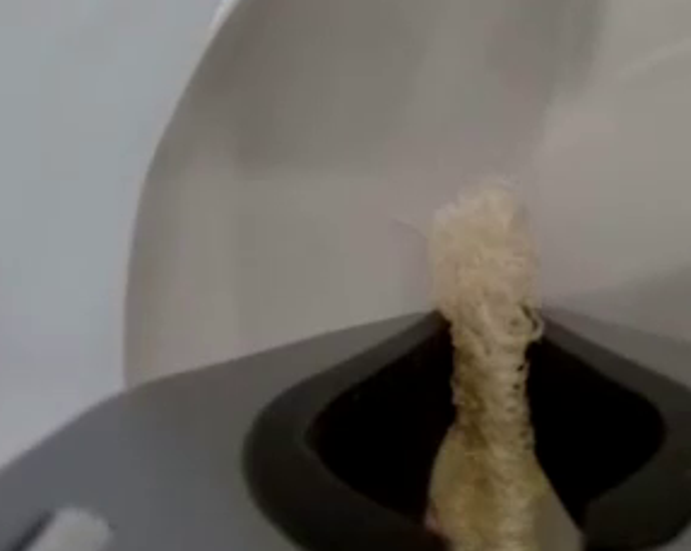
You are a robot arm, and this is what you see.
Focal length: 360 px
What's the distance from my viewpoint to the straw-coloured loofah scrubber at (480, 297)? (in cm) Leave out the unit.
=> 8.8
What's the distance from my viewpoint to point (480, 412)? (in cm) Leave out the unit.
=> 9.9
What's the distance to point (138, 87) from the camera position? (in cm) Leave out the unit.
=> 17.3
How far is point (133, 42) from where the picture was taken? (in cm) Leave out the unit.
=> 16.3
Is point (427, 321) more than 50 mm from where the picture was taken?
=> yes
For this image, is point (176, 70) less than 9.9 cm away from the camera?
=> no
